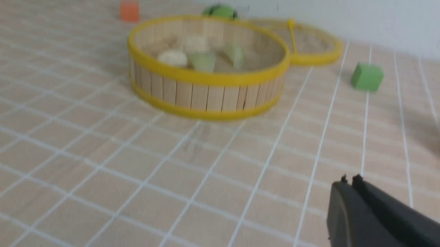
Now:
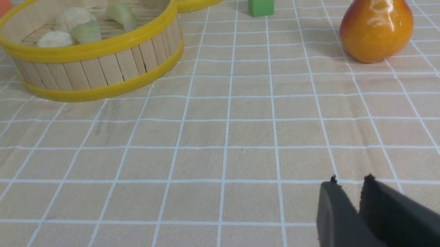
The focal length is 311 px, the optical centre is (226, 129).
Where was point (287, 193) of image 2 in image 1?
out of view
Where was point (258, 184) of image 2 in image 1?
out of view
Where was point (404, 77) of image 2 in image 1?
out of view
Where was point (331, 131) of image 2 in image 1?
hidden
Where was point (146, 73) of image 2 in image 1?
[242, 110]
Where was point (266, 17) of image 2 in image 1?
[368, 92]
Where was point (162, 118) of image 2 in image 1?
[246, 156]
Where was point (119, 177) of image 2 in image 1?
[195, 199]
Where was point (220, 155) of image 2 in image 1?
[298, 214]
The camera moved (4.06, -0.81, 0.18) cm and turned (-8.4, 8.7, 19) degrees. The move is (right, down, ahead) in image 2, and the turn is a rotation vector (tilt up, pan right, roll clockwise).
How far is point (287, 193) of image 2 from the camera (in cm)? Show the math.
In image 1: out of view, so can't triangulate
Depth by eye ≈ 25.7 cm
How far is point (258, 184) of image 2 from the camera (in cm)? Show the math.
In image 1: out of view, so can't triangulate
Depth by eye ≈ 26.5 cm
